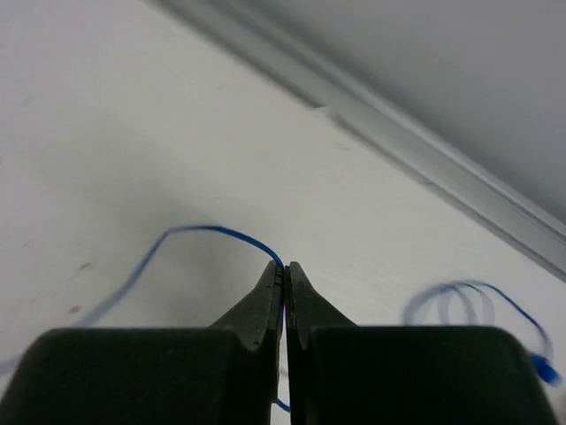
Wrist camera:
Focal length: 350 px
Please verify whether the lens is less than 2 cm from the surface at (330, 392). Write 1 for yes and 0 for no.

0

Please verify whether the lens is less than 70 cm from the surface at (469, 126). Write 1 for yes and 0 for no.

1

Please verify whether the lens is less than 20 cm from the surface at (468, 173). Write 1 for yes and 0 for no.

0

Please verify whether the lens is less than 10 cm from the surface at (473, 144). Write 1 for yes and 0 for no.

0

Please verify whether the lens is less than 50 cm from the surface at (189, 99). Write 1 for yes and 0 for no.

1

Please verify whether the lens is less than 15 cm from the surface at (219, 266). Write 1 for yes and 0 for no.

0

